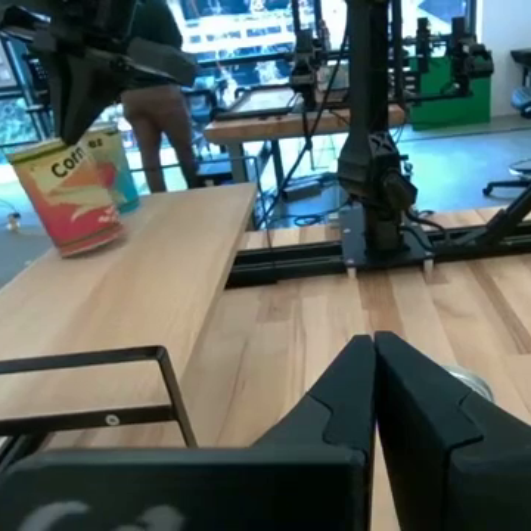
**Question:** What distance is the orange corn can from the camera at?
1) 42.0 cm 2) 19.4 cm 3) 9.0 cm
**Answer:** 1)

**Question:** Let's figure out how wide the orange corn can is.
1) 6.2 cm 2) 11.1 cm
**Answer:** 1)

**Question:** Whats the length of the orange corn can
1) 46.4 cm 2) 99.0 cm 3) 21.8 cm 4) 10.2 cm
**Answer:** 4)

